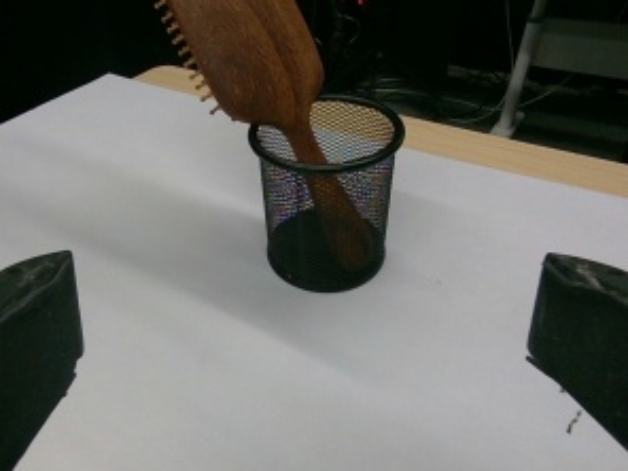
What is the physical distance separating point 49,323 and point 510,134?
1781 millimetres

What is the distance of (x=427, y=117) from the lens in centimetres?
176.5

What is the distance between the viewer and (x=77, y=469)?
21.3cm

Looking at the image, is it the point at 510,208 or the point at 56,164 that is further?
the point at 56,164

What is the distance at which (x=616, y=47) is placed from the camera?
1428 mm

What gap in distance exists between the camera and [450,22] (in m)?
1.646

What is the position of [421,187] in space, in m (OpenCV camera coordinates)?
(0.087, -0.039, 0.391)

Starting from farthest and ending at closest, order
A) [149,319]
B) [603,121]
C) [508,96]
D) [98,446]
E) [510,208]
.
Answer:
[603,121] > [508,96] > [510,208] > [149,319] > [98,446]

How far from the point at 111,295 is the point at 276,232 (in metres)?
0.122

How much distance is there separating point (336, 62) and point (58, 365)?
2181 mm

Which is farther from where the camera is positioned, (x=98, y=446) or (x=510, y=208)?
(x=510, y=208)

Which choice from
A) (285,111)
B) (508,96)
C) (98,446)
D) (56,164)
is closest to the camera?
(98,446)

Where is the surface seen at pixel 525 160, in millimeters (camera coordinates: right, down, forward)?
(196, -71, 457)

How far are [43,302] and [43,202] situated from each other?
375mm

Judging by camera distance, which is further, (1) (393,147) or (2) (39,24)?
(2) (39,24)

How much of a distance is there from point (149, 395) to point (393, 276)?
0.170 m

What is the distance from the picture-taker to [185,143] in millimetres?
456

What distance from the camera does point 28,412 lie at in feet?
0.202

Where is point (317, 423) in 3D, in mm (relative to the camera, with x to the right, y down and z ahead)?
(1, 96, 236)

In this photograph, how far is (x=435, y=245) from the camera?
339 millimetres

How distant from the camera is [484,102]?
185.8cm

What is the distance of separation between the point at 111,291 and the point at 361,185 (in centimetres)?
18.4

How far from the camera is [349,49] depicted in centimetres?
213.6
